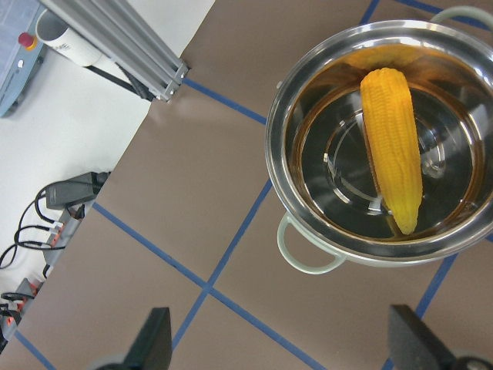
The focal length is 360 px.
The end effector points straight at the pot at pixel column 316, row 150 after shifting 69 mm right and 71 mm up.
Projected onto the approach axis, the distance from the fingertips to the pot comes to 281 mm.
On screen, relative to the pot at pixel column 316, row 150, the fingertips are lower.
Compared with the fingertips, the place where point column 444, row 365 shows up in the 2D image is lower.
